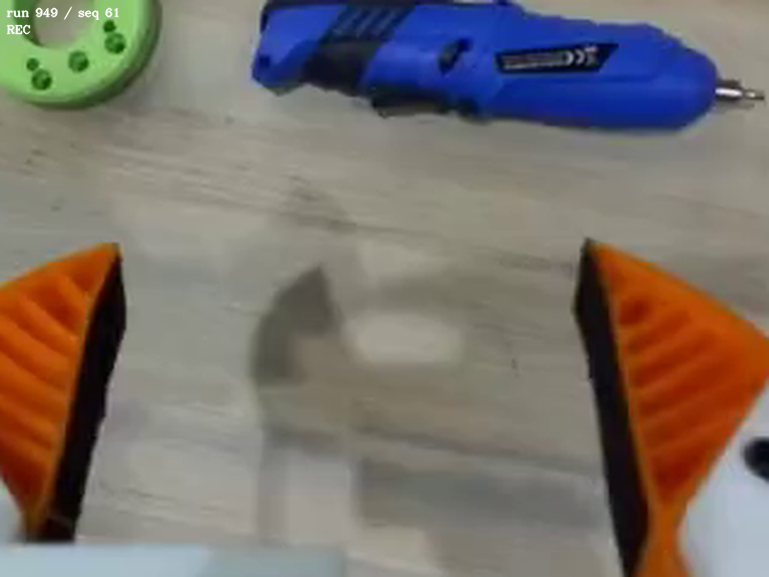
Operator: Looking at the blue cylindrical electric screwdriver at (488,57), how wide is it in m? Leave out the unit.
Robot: 0.051
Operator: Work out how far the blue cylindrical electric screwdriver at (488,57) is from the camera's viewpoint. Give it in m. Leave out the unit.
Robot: 0.381
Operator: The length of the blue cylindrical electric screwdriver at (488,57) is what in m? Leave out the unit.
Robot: 0.202
